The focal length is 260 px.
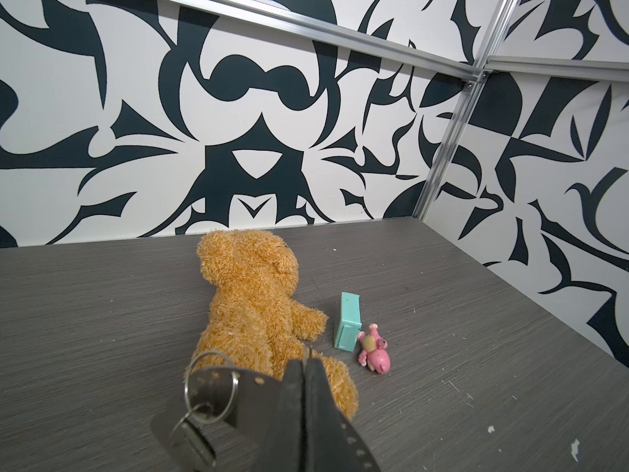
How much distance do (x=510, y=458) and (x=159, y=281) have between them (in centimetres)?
55.0

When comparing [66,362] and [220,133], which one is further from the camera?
[220,133]

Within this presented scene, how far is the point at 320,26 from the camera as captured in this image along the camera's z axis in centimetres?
49.1

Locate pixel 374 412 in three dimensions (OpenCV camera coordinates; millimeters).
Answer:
(77, 213, 354)

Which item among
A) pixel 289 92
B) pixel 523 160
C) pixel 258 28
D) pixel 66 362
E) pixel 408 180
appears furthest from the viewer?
pixel 408 180

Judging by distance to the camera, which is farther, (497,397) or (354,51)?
(354,51)

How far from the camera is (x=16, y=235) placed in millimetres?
456

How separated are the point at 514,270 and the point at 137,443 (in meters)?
0.858

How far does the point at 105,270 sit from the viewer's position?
0.439 m

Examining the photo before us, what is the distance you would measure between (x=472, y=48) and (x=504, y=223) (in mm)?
452

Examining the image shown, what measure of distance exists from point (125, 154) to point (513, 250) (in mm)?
941

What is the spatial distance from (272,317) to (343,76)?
524mm

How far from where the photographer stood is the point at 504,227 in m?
0.745

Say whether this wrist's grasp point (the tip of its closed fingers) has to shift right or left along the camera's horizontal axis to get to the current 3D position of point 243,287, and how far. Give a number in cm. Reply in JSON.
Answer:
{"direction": "left", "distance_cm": 8.8}

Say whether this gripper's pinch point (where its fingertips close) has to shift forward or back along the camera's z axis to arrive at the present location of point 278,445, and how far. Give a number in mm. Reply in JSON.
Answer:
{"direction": "back", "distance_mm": 35}

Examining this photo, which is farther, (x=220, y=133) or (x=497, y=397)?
(x=220, y=133)

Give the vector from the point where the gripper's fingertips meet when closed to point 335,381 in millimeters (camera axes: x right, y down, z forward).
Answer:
(27, 94, 187)

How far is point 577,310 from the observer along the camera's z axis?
2.082 feet

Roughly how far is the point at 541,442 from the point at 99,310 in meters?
0.633

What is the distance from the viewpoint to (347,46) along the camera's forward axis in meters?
0.534

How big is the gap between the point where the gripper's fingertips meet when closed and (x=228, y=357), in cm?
12.7

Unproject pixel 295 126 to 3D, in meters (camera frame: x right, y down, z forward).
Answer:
(-0.045, -0.239, 0.606)

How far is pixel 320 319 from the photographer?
1.360 ft

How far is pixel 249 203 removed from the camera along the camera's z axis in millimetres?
645

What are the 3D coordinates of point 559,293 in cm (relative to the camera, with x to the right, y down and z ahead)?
(57.7, 12.6, 65.9)

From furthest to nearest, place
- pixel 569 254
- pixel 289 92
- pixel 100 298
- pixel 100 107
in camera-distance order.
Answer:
pixel 569 254
pixel 289 92
pixel 100 107
pixel 100 298

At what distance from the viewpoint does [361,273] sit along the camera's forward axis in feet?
1.935
